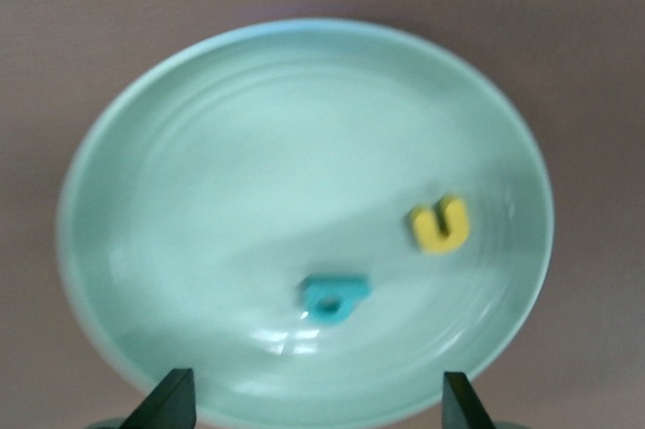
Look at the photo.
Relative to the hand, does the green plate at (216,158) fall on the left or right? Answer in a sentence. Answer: Relative to my fingers, the green plate at (216,158) is on my left.
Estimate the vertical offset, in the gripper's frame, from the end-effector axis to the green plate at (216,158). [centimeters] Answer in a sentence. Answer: For the arm to point straight at the green plate at (216,158), its up/down shift in the end effector's frame is 8.5 cm up.
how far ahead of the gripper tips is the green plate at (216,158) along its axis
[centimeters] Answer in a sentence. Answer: Projected onto the approach axis, the distance from the fingertips to the green plate at (216,158) comes to 2.0 cm.
